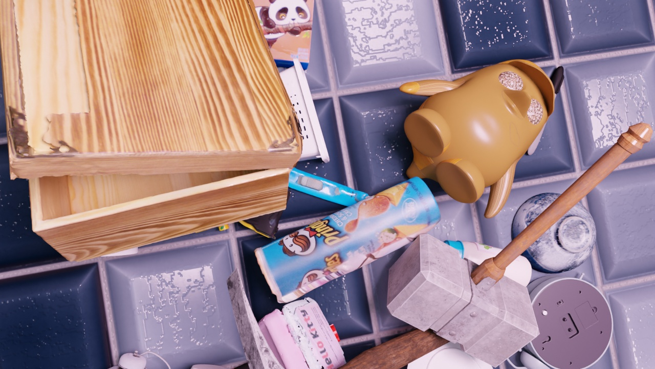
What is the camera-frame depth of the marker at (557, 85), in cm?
67.2
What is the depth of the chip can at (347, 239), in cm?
59.4
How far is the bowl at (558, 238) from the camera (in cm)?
63.9
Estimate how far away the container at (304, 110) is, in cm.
59.9
